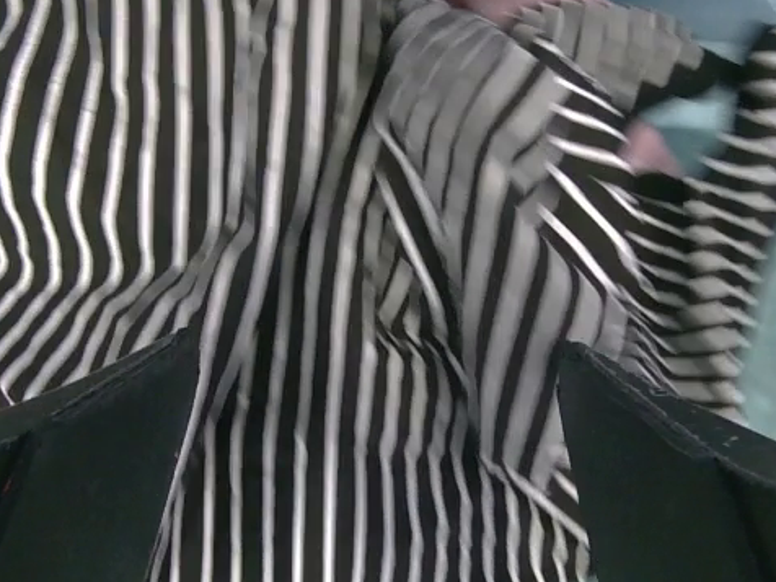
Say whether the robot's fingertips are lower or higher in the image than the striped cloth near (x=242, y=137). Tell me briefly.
In the image, the robot's fingertips appear lower than the striped cloth near (x=242, y=137).
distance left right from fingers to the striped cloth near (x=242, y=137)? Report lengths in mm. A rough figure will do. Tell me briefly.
From here, 40 mm to the left.
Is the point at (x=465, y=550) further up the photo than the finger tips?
No.
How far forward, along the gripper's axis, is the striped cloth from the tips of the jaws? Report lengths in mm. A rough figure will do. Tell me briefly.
Still 65 mm.
